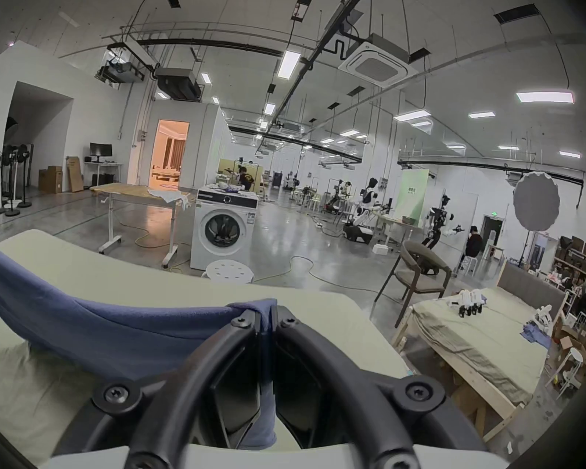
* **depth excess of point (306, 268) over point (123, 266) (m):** 2.1
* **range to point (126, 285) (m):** 0.7
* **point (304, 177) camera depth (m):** 8.2
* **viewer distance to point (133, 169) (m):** 5.1
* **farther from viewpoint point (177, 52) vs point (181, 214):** point (177, 52)
